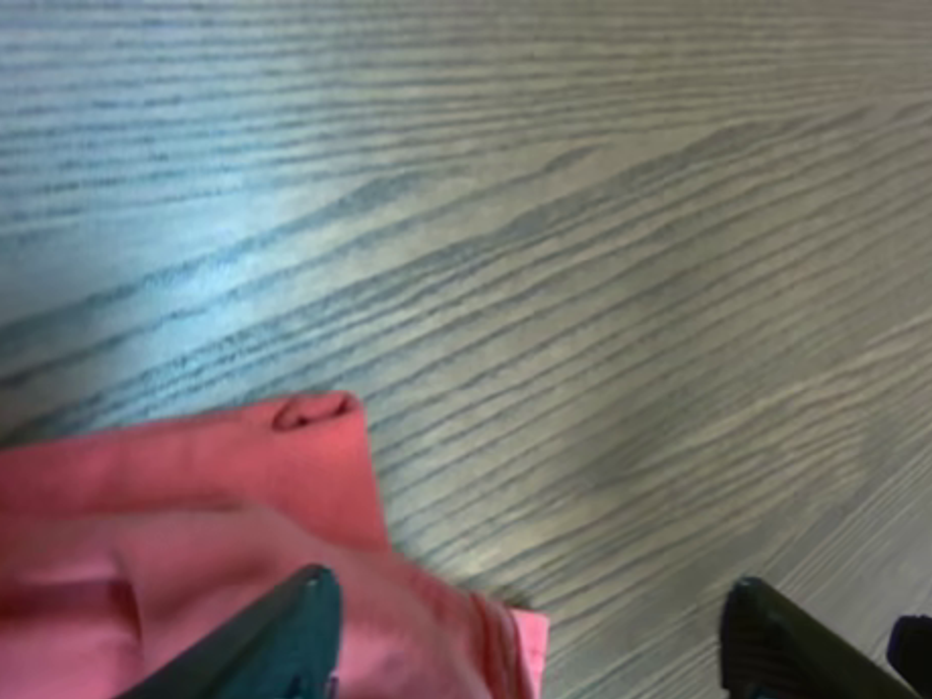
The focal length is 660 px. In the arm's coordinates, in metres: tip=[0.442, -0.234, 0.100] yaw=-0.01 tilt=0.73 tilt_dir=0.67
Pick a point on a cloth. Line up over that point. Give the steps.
Cloth: pixel (80, 549)
Spot straight below the gripper: (337, 495)
Gap right in the image ~ -0.053 m
Gap up in the image ~ -0.005 m
Image right, in the arm's axes = (cos(yaw), sin(yaw)) = (cos(-0.01), sin(-0.01)) = (1.000, -0.010)
Image up, in the arm's axes = (-sin(yaw), cos(yaw)) = (0.010, 1.000)
Move = gap right * image right + gap up * image up = -0.053 * (1.000, -0.010) + (-0.005) * (0.010, 1.000) = (-0.053, -0.004) m
New position = tip + move = (0.442, -0.234) + (-0.053, -0.004) = (0.389, -0.238) m
Length of the move = sqrt((-0.053)**2 + (-0.004)**2) = 0.053 m
Already lined up (within 0.02 m)? 0.053 >= 0.02, so no
